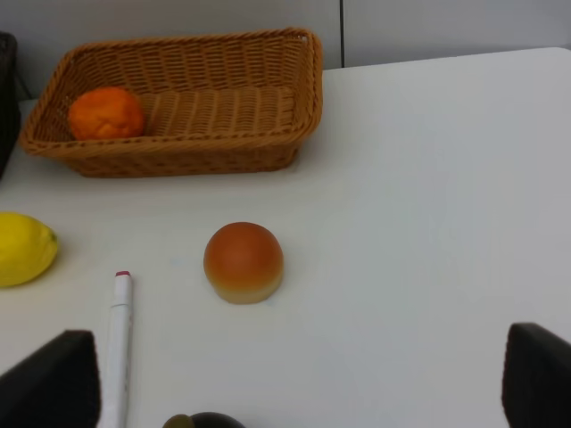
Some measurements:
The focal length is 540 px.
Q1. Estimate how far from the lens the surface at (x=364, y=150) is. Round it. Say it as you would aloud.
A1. fifty-six centimetres

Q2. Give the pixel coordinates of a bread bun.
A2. (x=244, y=262)

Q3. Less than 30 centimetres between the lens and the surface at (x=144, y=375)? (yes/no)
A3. no

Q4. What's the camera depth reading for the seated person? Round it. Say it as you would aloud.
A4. not in frame

